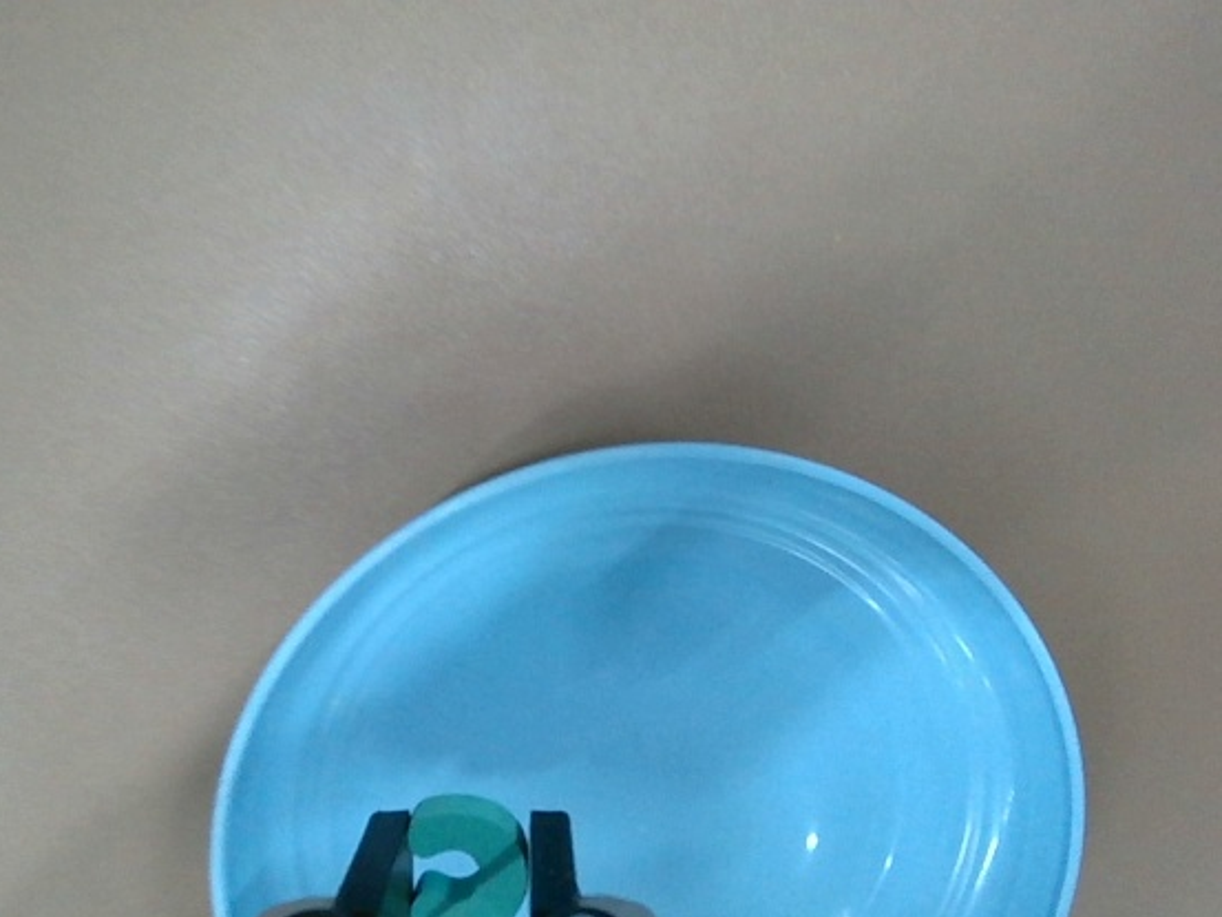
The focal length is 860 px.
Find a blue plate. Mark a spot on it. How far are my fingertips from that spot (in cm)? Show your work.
Where the fingertips would meet: pixel (468, 861), depth ≈ 16.4 cm
Blue plate: pixel (792, 714), depth ≈ 20.7 cm
Forward = object depth − fingertip depth = 20.7 − 16.4 = 4.3 cm
Right of the fingertips ≈ 7.6 cm
Down from the fingertips ≈ -1.9 cm
Distance = √(forward² + right² + down²) = √(4.3² + 7.6² + (-1.9)²) = 8.9 cm
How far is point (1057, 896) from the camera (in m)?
0.20
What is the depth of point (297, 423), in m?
0.19
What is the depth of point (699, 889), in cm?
21.5
